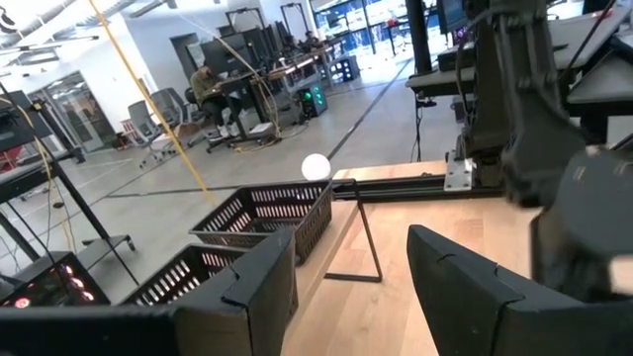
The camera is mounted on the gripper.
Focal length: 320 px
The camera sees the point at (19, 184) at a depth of 84.8in.
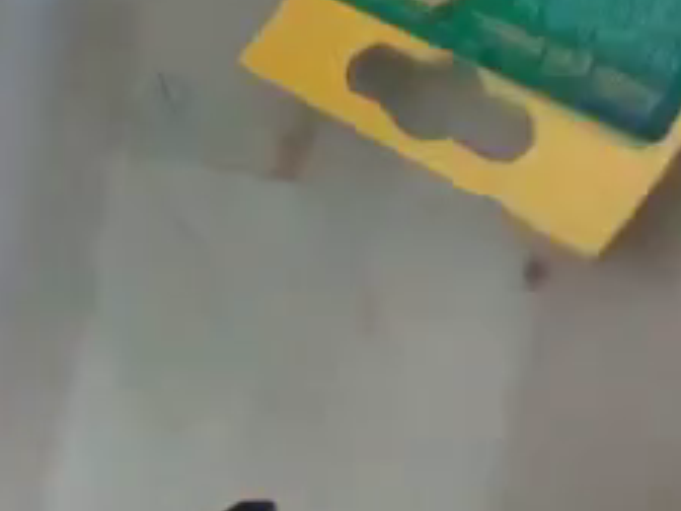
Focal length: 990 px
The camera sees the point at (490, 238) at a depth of 5.9in.
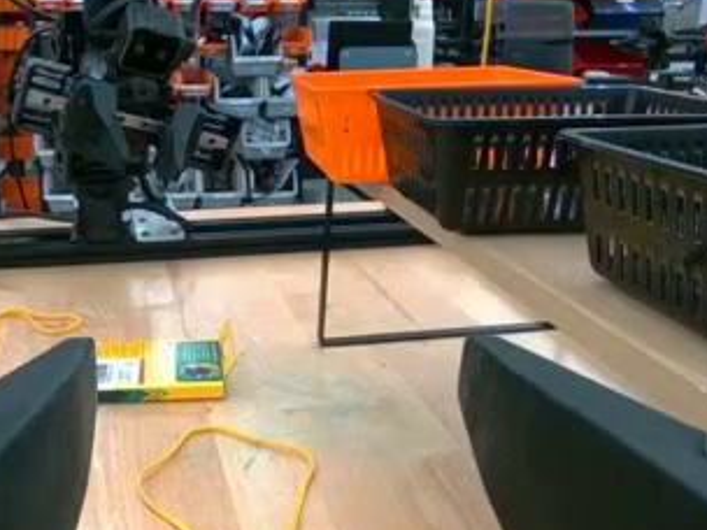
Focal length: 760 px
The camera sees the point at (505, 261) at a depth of 12.8in.
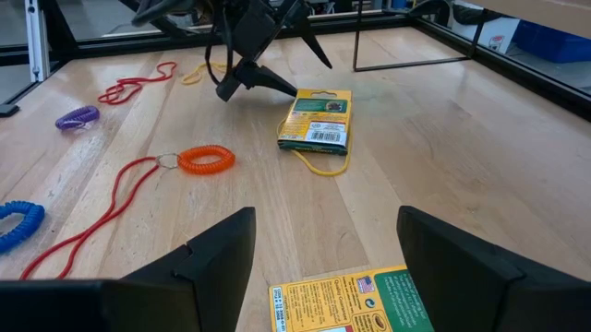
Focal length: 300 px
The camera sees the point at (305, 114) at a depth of 13.8in.
